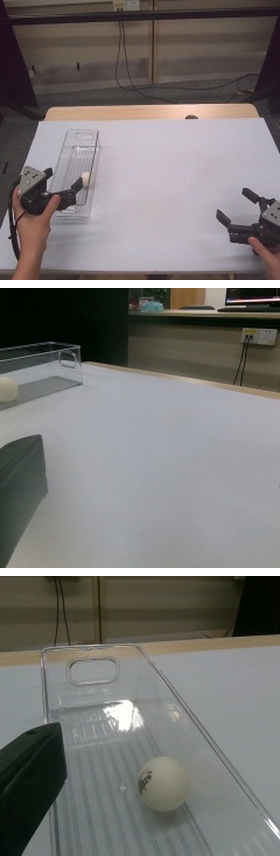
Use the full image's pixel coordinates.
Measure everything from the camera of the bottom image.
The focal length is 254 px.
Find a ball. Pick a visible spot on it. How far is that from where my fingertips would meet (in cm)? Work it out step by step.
Where the fingertips would meet: at (179, 732), depth ≈ 11.4 cm
Ball: at (163, 783), depth ≈ 17.8 cm
Ahead = object depth − fingertip depth = 17.8 − 11.4 = 6.4 cm
Right of the fingertips ≈ -0.5 cm
Down from the fingertips ≈ 4.0 cm
Straight-line distance = √(ahead² + right² + down²) = √(6.4² + (-0.5)² + 4.0²) = 7.6 cm
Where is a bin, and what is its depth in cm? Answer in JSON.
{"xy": [85, 670], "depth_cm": 36.0}
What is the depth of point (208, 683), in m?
0.369
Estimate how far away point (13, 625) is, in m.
1.297
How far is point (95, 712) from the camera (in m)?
0.291
